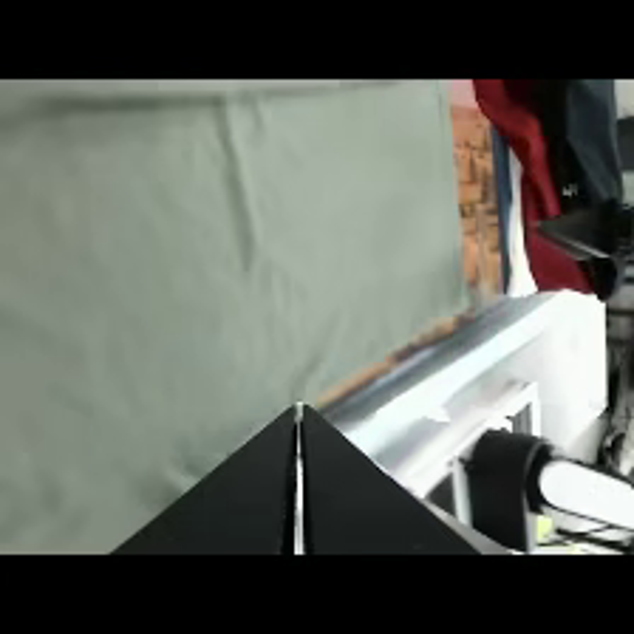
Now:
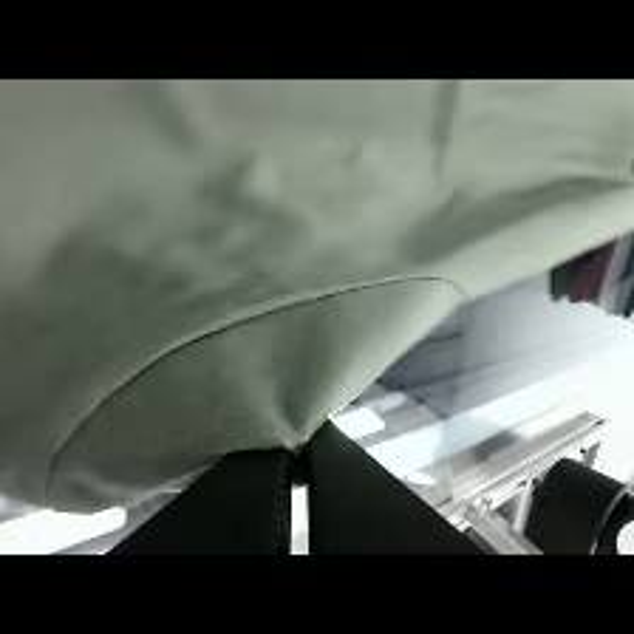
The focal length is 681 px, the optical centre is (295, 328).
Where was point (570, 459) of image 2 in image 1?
[494, 430]
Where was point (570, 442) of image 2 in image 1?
[493, 414]
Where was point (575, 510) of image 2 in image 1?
[504, 472]
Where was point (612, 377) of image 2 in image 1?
[521, 344]
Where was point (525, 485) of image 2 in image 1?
[452, 465]
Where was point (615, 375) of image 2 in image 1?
[523, 341]
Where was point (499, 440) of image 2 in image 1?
[412, 433]
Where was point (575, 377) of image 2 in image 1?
[476, 357]
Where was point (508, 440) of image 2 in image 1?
[422, 430]
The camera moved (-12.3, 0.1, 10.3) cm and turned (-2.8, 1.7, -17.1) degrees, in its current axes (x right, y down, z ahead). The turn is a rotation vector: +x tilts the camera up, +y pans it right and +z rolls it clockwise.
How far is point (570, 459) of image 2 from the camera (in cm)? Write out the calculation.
Match in image 1: (494, 430)
Lens distortion: small
Corrected for the turn = (494, 430) rotated by (2.8, -1.7, 17.1) degrees = (438, 446)
Disparity in x = 438 − 570 = -132 px
Pixels from centre = 438 − 295 = 143 px
Depth = (focal length × move right − pixels from centre × move ahead) / disparity = (681 × (-12.3) − 143 × 10.3) / (-132) = (-8376.3 − 1472.9) / (-132) = -9849.2 / (-132) = 74.6 cm
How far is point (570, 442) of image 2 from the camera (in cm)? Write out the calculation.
Match in image 1: (493, 414)
Lens distortion: small
Corrected for the turn = (493, 414) rotated by (2.8, -1.7, 17.1) degrees = (442, 431)
Disparity in x = 442 − 570 = -128 px
Pixels from centre = 442 − 295 = 147 px
Depth = (focal length × move right − pixels from centre × move ahead) / disparity = (681 × (-12.3) − 147 × 10.3) / (-128) = (-8376.3 − 1514.1) / (-128) = -9890.4 / (-128) = 77.3 cm
